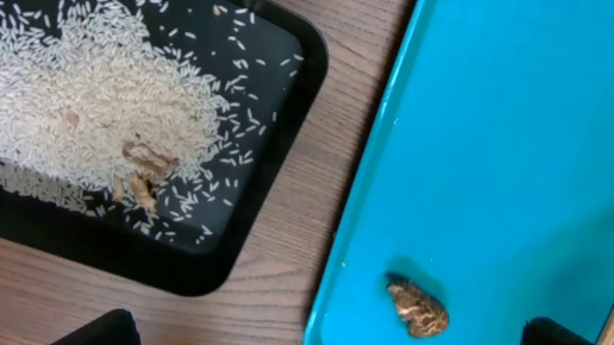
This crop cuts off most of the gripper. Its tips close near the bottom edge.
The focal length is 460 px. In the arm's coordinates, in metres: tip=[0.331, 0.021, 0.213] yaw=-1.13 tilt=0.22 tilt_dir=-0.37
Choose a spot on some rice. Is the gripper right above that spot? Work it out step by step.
Rice: at (79, 104)
Going straight down, the gripper lands at: (277, 129)
Error right in the picture ≈ -0.119 m
Error up in the picture ≈ 0.018 m
Picture right, in the arm's axes = (cos(yaw), sin(yaw)) = (cos(-1.13), sin(-1.13)) = (0.427, -0.904)
Picture up, in the arm's axes = (-sin(yaw), cos(yaw)) = (0.904, 0.427)
Move = error right × picture right + error up × picture up = -0.119 × (0.427, -0.904) + 0.018 × (0.904, 0.427) = (-0.035, 0.115) m
Target = tip + move = (0.331, 0.021) + (-0.035, 0.115) = (0.296, 0.136) m
Distance to move = √((-0.035)² + 0.115²) = 0.120 m
Lined up (within 0.02 m)? 0.120 ≥ 0.02, so no
